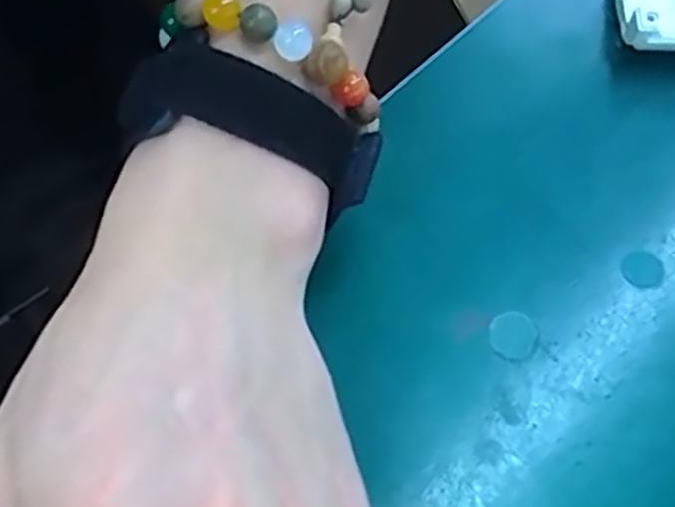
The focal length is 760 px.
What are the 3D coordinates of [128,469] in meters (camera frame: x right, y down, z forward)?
(-0.044, 0.046, 0.166)

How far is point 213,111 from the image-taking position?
7.72 inches

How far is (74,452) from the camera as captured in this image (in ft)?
0.545

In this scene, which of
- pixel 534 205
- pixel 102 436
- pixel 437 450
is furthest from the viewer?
pixel 534 205

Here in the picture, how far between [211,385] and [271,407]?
1.6cm

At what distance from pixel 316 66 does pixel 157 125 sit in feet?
0.146

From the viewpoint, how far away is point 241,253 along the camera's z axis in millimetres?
190

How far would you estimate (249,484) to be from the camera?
0.173 m

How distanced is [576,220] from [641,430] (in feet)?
0.247

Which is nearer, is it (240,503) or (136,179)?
(240,503)

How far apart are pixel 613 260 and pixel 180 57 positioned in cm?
15.4

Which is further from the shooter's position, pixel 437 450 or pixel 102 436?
pixel 437 450

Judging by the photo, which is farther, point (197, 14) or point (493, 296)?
point (493, 296)

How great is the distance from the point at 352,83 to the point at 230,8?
1.48 inches

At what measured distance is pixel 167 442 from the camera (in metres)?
0.170

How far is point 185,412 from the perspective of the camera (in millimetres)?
174

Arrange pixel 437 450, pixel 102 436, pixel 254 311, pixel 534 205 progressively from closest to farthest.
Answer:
pixel 102 436 < pixel 254 311 < pixel 437 450 < pixel 534 205

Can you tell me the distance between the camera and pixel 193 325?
0.182 metres

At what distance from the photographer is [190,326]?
18.2cm

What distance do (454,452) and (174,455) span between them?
0.094m

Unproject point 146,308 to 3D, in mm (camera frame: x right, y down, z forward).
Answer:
(-44, 13, 181)

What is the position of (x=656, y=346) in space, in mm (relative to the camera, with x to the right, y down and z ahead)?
(103, 30, 239)

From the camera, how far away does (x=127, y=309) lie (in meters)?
0.182
